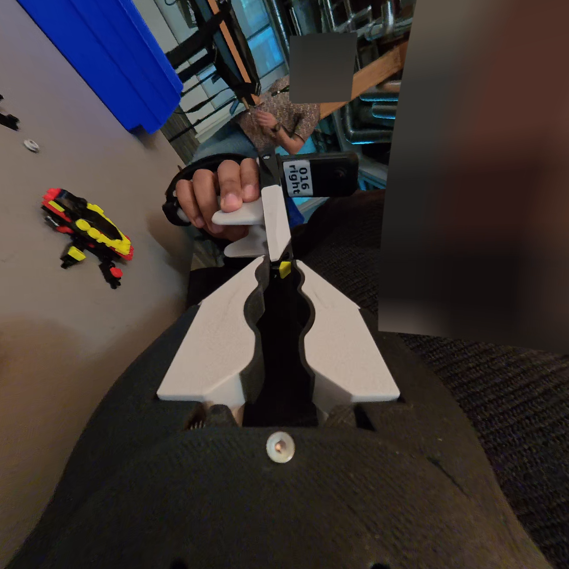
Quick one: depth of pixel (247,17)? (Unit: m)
It's 4.40 m away.
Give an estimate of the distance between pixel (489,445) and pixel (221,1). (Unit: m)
Around 1.92 m.
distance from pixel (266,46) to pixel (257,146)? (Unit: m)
About 4.71 m apart.
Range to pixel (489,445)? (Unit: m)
I'd say 0.13 m.
